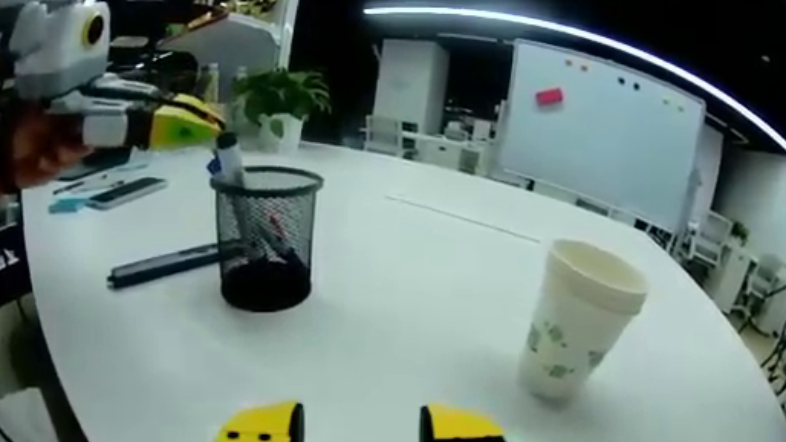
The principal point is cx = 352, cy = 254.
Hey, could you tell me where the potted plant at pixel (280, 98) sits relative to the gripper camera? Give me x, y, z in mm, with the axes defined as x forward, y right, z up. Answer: (923, -267, 489)
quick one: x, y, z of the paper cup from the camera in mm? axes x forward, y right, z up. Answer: (139, 121, -22)
